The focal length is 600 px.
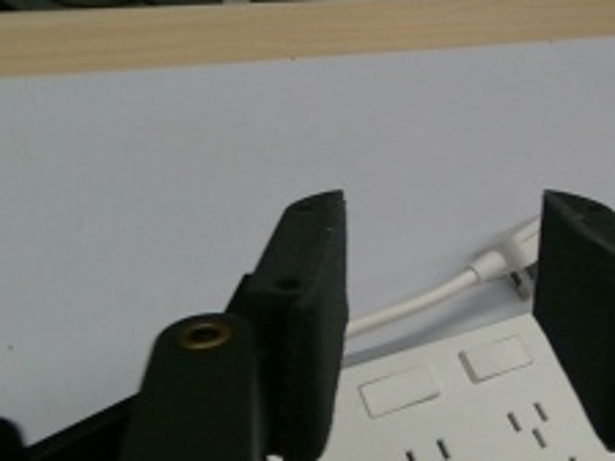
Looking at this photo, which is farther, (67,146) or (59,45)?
(59,45)

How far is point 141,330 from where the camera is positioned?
0.879 feet

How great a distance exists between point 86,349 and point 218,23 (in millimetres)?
253

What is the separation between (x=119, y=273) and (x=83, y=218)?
0.038 metres

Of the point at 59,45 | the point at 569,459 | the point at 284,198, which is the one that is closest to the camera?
the point at 569,459

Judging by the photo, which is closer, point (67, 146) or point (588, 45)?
point (67, 146)

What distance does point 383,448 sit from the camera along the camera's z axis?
21.3 cm

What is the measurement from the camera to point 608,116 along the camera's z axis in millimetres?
377

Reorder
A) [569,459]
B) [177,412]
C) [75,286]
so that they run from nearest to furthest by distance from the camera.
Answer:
1. [177,412]
2. [569,459]
3. [75,286]

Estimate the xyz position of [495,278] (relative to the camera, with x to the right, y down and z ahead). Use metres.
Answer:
(0.095, 0.024, 0.292)

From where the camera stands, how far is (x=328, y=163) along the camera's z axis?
0.337 meters

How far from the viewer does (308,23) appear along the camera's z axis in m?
0.435

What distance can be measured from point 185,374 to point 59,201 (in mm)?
265

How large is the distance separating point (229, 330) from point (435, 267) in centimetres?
23.2

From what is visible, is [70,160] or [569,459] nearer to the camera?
[569,459]

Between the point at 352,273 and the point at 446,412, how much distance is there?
9.0 cm

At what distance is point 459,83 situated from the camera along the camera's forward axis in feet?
1.270

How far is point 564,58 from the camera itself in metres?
0.412

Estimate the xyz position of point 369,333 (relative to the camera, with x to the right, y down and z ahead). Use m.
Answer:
(0.029, 0.047, 0.269)

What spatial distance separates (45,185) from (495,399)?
237mm

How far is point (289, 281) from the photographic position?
0.271 ft

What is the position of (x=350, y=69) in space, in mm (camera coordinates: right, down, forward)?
(29, -104, 388)

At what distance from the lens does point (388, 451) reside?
21.2cm
